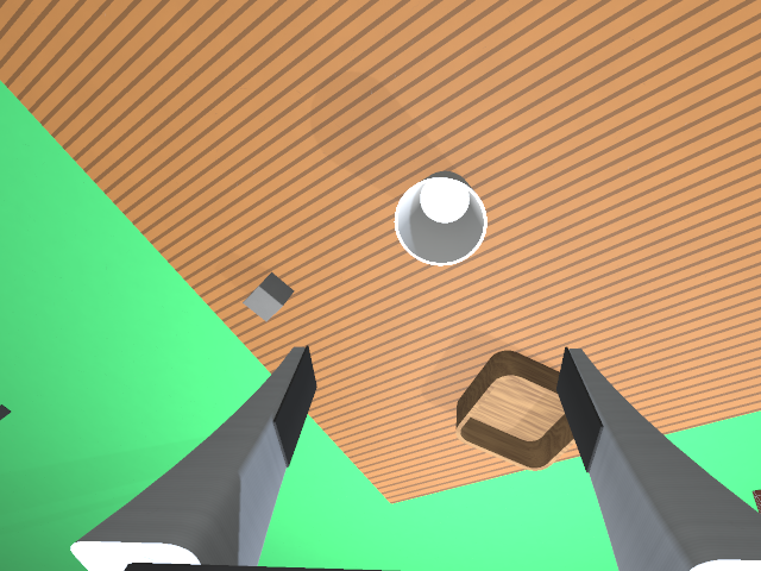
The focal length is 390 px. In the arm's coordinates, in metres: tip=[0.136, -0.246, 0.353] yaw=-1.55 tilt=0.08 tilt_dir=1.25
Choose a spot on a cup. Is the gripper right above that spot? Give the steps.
Cup: at (440, 219)
Where the gripper would land: (458, 152)
Gap right in the image: about -0.020 m
Gap up in the image: about -0.075 m
Image right, in the arm's axes = (cos(yaw), sin(yaw)) = (cos(-1.55), sin(-1.55)) = (0.021, -1.000)
Image up, in the arm's axes = (-sin(yaw), cos(yaw)) = (1.000, 0.021)
Move = gap right * image right + gap up * image up = -0.020 * (0.021, -1.000) + (-0.075) * (1.000, 0.021) = (-0.075, 0.018) m
New position = tip + move = (0.136, -0.246) + (-0.075, 0.018) = (0.061, -0.228) m
Distance to move = sqrt((-0.075)^2 + 0.018^2) = 0.077 m
Lined up (within 0.02 m)? 0.077 >= 0.02, so no
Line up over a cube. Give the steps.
Cube: at (269, 296)
Where the gripper would land: (458, 152)
Gap right in the image: about -0.235 m
Gap up in the image: about -0.169 m
Image right, in the arm's axes = (cos(yaw), sin(yaw)) = (cos(-1.55), sin(-1.55)) = (0.021, -1.000)
Image up, in the arm's axes = (-sin(yaw), cos(yaw)) = (1.000, 0.021)
Move = gap right * image right + gap up * image up = -0.235 * (0.021, -1.000) + (-0.169) * (1.000, 0.021) = (-0.174, 0.231) m
New position = tip + move = (0.136, -0.246) + (-0.174, 0.231) = (-0.038, -0.015) m
Distance to move = sqrt((-0.174)^2 + 0.231^2) = 0.289 m
Already lined up (within 0.02 m)? 0.289 >= 0.02, so no
